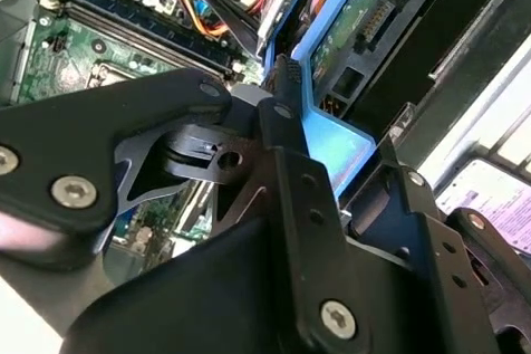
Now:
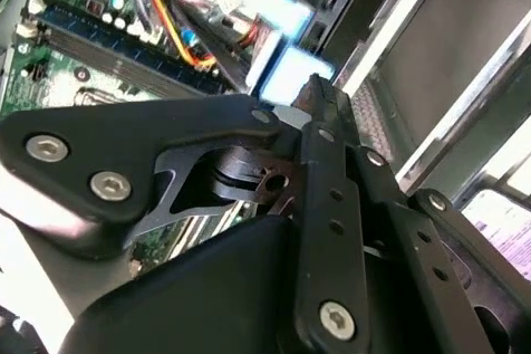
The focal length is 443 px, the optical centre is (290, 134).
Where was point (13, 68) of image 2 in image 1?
[35, 41]
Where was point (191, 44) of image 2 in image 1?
[203, 14]
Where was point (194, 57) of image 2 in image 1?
[205, 27]
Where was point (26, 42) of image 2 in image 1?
[47, 15]
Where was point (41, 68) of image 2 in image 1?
[61, 40]
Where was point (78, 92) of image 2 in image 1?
[95, 63]
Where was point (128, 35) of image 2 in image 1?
[144, 6]
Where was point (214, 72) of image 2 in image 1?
[223, 41]
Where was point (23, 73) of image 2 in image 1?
[44, 44]
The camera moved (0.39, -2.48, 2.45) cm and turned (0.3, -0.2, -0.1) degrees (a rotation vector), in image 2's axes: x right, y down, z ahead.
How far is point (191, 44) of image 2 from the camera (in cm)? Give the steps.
In image 1: (203, 14)
Lens distortion: small
Without the rotation = (203, 14) rotated by (-0.3, 0.2, 0.1) degrees = (205, 16)
Shift in y = 16 − 44 = -28 px
Pixels from centre = 16 − 134 = -118 px
Depth = (focal length × move down − pixels from centre × move ahead) ÷ shift = (443 × (-2.48) − (-118) × 2.45) ÷ (-28) = (-1098.64 − (-289.1)) ÷ (-28) = -809.54 ÷ (-28) = 28.9 cm
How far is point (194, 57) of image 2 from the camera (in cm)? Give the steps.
In image 1: (205, 27)
Lens distortion: small
Without the rotation = (205, 27) rotated by (-0.3, 0.2, 0.1) degrees = (207, 29)
Shift in y = 29 − 57 = -28 px
Pixels from centre = 29 − 134 = -105 px
Depth = (focal length × move down − pixels from centre × move ahead) ÷ shift = (443 × (-2.48) − (-105) × 2.45) ÷ (-28) = (-1098.64 − (-257.25)) ÷ (-28) = -841.39 ÷ (-28) = 30.0 cm
